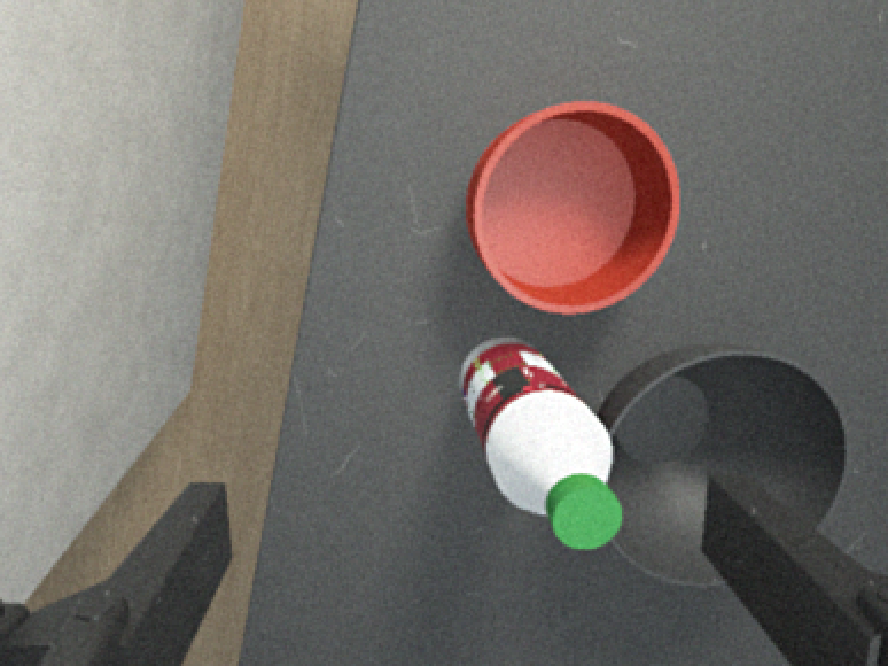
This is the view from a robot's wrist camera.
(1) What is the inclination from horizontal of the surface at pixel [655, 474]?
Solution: 44°.
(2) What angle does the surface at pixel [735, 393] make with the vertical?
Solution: 40°.
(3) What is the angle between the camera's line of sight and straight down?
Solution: 17°.
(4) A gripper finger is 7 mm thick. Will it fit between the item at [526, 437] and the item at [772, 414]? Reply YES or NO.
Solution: YES.
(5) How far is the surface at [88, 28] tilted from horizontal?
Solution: 90°.
